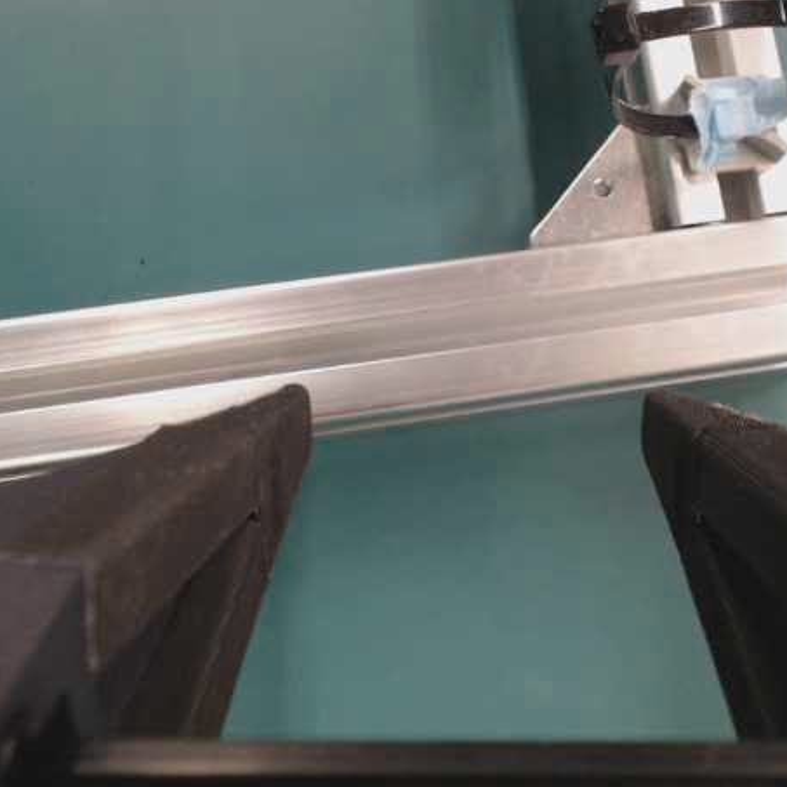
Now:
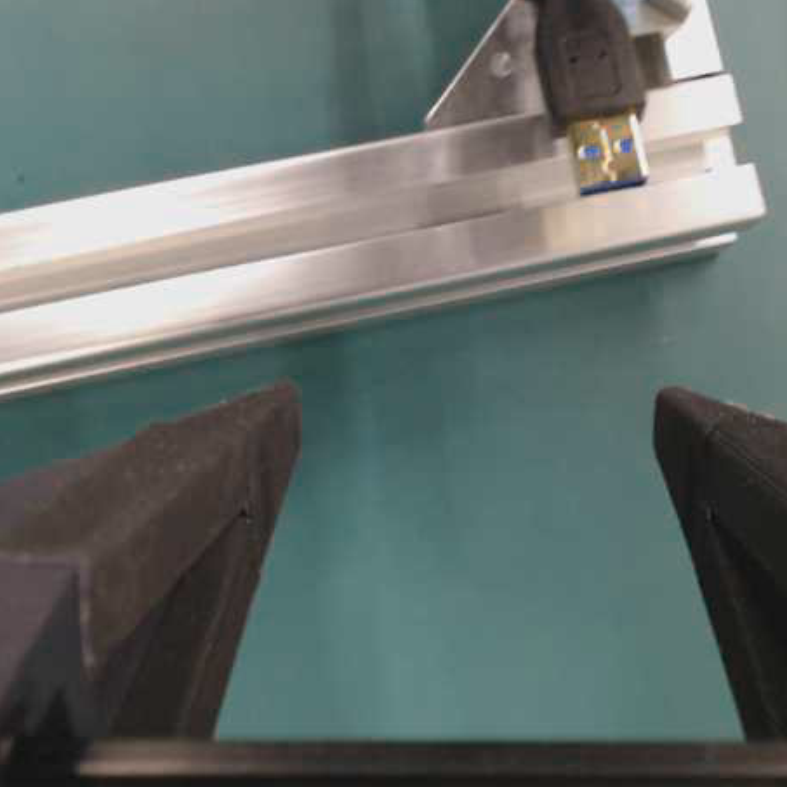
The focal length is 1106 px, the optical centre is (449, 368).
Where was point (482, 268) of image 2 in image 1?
[573, 379]
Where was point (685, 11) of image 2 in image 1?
[780, 152]
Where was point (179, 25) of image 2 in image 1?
[300, 127]
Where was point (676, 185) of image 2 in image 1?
[759, 311]
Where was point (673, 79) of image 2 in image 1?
[764, 212]
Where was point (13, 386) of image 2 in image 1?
hidden
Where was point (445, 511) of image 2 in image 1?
[518, 603]
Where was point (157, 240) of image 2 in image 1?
[273, 333]
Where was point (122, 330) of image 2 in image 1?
hidden
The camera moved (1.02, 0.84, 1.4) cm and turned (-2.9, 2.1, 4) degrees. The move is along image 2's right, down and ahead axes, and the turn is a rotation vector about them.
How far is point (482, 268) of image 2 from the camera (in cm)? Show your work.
Same point in image 1: (573, 379)
Lens distortion: small
With the camera's turn undone = (573, 379) rotated by (2.9, -2.1, -4) degrees = (531, 316)
Parallax in x = 531 - 482 = 49 px
Pixels from centre = 531 - 449 = 82 px
Depth = (focal length · move right - pixels from centre · move ahead) / parallax = (1106 · 1.02 - 82 · 1.4) / 49 = (1128.12 - 114.8) / 49 = 1013.32 / 49 = 20.7 cm
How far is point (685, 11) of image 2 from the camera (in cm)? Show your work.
Same point in image 1: (780, 152)
Lens distortion: small
With the camera's turn undone = (780, 152) rotated by (2.9, -2.1, -4) degrees = (722, 74)
Parallax in y = 74 - 11 = 63 px
Pixels from centre = 74 - 368 = -294 px
Depth = (focal length · move down - pixels from centre · move ahead) / parallax = (1106 · 0.84 - (-294) · 1.4) / 63 = (929.04 - (-411.6)) / 63 = 1340.64 / 63 = 21.3 cm
